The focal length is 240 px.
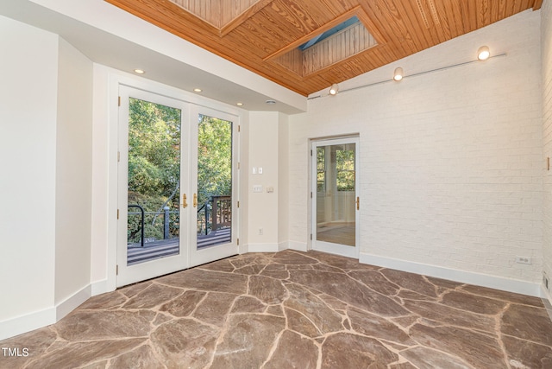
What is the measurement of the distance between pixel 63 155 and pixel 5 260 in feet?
3.32

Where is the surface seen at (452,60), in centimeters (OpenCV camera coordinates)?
(244, -170, 334)

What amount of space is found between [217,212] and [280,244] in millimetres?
1450

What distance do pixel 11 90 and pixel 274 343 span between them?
3118mm

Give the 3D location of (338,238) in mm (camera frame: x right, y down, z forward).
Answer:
(1199, 1025, 4637)

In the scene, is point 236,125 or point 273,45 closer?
point 273,45

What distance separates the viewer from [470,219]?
10.6 ft

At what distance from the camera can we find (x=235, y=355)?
186 cm

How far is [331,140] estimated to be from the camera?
4.66 m

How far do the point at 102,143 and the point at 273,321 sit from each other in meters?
2.85

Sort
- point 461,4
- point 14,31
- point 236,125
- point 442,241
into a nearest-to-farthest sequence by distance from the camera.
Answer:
point 14,31 → point 461,4 → point 442,241 → point 236,125

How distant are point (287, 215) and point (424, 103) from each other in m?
3.04

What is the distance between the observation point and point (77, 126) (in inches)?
103

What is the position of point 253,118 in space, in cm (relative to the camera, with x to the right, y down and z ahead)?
(-44, -128, 471)

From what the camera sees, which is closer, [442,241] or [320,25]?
[320,25]

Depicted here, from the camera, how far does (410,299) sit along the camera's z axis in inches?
110

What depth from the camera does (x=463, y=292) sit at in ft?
9.70

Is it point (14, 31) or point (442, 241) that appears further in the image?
point (442, 241)

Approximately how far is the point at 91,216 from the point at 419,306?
12.7ft

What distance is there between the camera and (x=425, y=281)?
3.31 metres

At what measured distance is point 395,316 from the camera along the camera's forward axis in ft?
7.91

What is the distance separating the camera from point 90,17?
2160 millimetres

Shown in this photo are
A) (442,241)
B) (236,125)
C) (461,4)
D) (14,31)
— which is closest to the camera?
(14,31)
